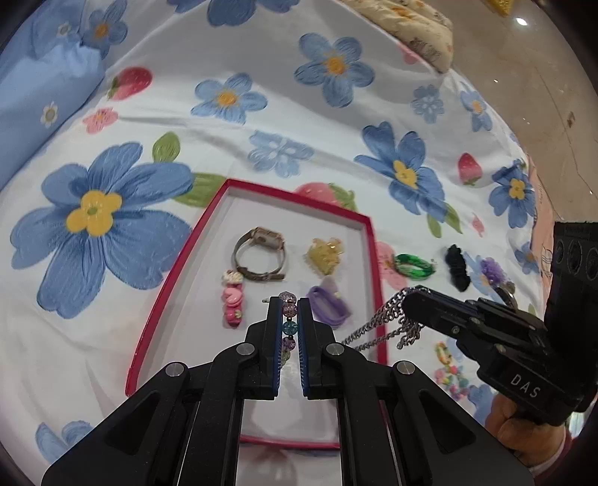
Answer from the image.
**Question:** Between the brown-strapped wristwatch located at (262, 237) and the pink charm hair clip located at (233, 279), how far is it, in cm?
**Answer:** 6.3 centimeters

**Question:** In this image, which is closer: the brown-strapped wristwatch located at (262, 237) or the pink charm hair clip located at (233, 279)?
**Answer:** the pink charm hair clip

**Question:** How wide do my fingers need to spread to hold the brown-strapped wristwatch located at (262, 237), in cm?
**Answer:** 6.1 centimeters

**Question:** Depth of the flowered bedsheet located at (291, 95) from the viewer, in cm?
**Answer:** 39.4 centimeters

